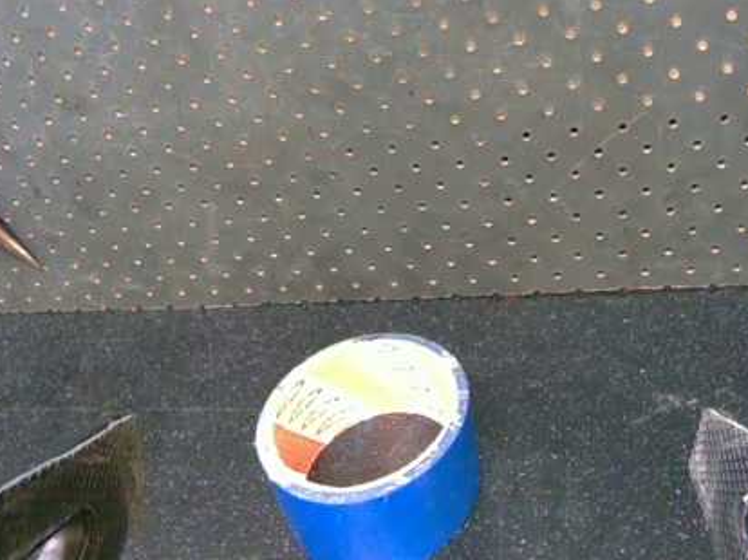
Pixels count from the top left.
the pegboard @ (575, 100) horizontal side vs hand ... right
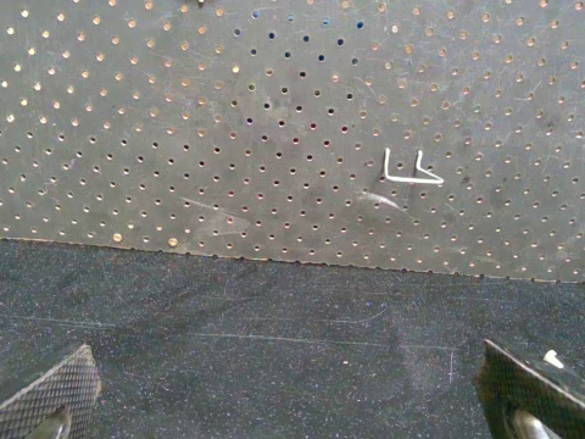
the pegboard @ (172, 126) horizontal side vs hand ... left
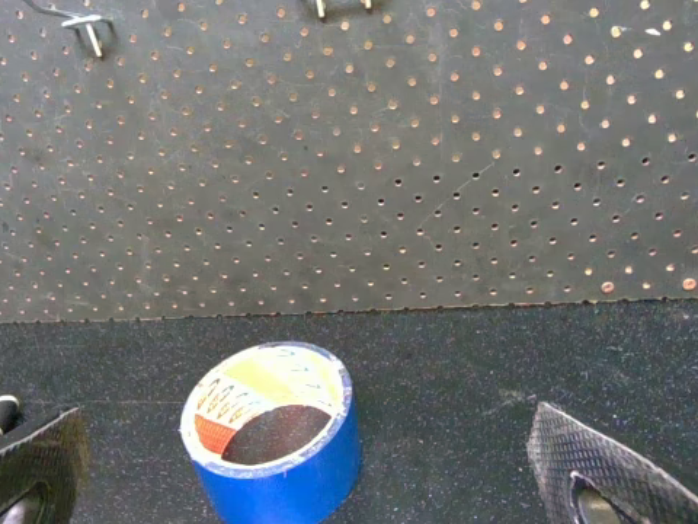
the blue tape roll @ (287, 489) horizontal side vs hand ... left
